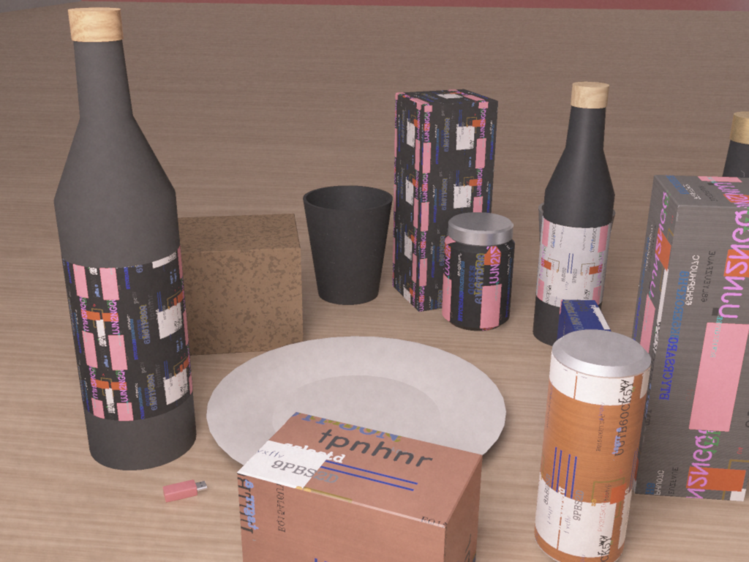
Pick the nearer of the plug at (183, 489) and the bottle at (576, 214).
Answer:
the plug
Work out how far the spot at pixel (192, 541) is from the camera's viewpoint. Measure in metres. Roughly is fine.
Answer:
around 0.51 m
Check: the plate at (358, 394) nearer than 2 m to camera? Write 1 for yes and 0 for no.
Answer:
1
